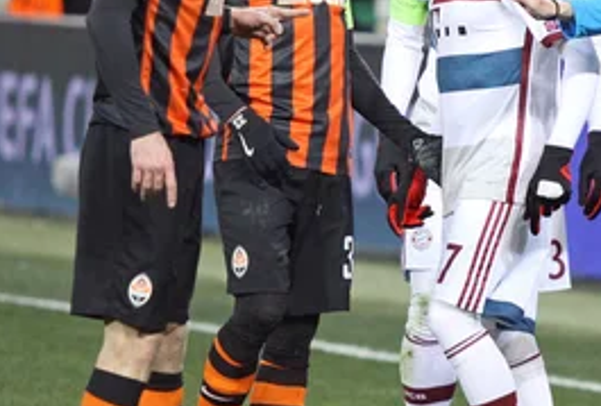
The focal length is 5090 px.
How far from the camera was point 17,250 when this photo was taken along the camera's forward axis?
101 ft

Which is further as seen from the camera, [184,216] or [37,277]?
[37,277]

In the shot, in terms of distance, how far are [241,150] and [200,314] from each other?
11.7m

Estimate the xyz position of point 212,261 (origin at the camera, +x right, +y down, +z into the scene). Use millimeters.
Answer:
(-526, 351, 30292)

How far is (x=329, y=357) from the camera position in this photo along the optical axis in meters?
23.4

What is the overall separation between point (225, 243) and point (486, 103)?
851 millimetres

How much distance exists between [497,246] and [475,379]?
42 centimetres

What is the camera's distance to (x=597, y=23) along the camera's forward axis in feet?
46.6

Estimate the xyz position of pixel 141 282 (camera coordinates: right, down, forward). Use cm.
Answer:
(-40, 20, 1300)

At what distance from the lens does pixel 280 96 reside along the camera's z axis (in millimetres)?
14722

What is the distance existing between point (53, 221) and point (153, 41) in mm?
20658

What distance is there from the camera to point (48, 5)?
3535 cm

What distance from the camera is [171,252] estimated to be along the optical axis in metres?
13.1

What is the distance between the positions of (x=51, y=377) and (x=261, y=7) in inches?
291

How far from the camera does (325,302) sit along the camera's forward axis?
1467 centimetres

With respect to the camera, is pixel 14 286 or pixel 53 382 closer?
pixel 53 382

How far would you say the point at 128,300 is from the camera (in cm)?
1299

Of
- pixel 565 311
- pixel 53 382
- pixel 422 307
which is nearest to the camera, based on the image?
pixel 422 307

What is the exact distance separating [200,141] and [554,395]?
836 cm

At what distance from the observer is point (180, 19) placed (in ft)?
43.2

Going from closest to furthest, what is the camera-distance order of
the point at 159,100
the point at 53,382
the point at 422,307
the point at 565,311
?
the point at 159,100 < the point at 422,307 < the point at 53,382 < the point at 565,311

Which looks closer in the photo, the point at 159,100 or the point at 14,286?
the point at 159,100

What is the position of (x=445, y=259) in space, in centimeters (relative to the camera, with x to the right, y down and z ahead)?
(41, 16, 1449)
